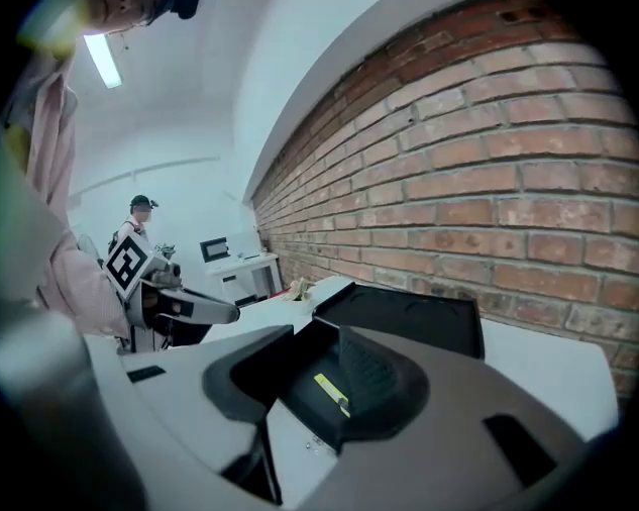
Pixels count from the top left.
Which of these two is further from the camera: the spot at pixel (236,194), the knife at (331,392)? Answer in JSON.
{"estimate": "spot at pixel (236,194)"}

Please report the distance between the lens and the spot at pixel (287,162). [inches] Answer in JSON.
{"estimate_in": 31.5}

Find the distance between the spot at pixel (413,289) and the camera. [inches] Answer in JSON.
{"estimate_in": 14.0}

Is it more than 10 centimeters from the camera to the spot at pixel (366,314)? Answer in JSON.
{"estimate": true}

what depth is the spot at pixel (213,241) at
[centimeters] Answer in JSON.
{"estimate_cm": 144.0}

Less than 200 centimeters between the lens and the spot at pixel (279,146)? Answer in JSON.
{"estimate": true}

